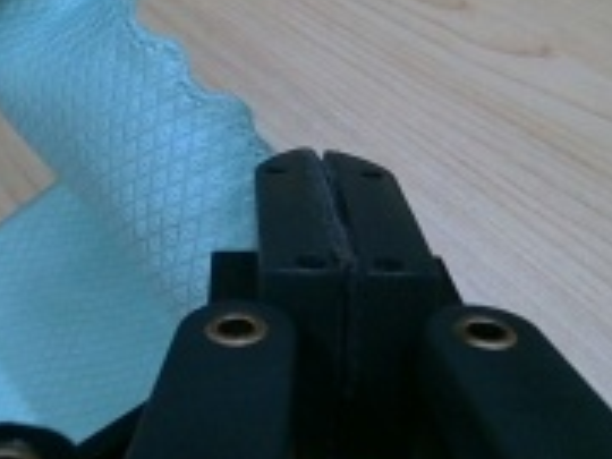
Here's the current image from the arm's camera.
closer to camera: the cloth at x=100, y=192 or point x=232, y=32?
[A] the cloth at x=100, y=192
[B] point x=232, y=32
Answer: A
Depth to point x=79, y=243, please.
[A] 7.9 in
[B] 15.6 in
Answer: A
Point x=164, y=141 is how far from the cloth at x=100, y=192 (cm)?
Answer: 1.8 cm
